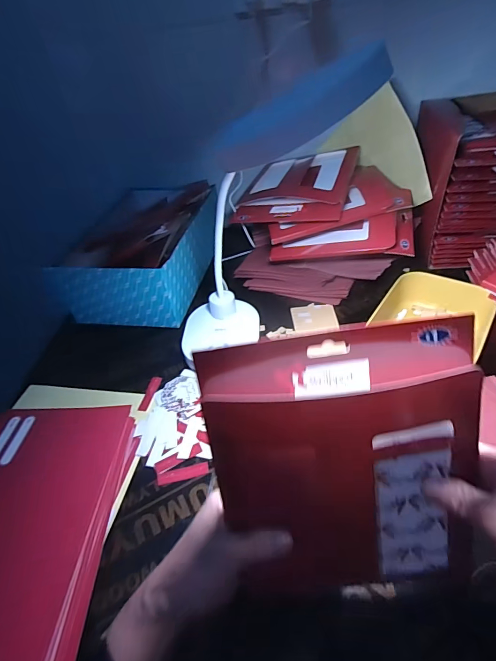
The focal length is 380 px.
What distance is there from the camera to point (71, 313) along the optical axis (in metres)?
0.672

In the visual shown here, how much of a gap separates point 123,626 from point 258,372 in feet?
0.733

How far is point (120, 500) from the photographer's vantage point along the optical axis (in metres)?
0.425

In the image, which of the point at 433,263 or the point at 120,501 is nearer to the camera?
the point at 120,501

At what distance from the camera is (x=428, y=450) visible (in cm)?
27.3

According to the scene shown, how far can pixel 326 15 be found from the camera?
68.4 cm

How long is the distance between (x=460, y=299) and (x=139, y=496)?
54.1 cm

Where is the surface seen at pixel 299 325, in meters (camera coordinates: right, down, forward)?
(0.084, -0.008, 0.612)

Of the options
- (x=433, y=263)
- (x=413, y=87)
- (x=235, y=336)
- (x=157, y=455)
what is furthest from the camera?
(x=413, y=87)

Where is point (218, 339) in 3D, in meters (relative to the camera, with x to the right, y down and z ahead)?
(-0.046, 0.014, 0.586)

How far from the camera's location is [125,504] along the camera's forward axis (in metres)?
0.426

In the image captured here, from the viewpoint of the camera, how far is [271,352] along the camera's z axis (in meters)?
0.272

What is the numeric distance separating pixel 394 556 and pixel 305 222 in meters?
0.499

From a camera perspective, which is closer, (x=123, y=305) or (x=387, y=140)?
(x=123, y=305)

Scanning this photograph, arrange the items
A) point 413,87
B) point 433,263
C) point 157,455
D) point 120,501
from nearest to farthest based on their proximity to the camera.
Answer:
point 120,501, point 157,455, point 433,263, point 413,87

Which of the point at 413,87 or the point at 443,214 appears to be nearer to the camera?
the point at 443,214

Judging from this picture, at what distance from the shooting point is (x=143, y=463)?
18.19 inches

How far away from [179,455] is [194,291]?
1.110 feet

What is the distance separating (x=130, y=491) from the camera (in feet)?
1.435

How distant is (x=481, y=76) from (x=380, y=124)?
14.33 inches

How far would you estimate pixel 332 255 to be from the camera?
65.5cm

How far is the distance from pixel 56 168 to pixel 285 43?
476mm

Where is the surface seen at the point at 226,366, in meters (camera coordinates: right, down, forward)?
(-0.016, 0.026, 0.273)
